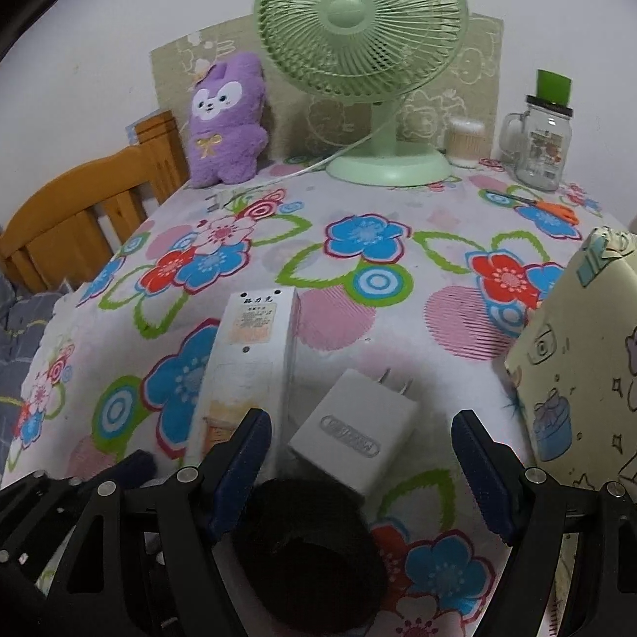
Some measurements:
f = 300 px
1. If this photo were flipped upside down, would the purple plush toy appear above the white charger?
no
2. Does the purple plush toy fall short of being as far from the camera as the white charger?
no
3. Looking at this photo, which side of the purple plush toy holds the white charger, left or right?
right
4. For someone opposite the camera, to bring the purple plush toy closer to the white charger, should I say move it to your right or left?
left
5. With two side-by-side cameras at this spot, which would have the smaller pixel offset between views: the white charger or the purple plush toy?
the purple plush toy
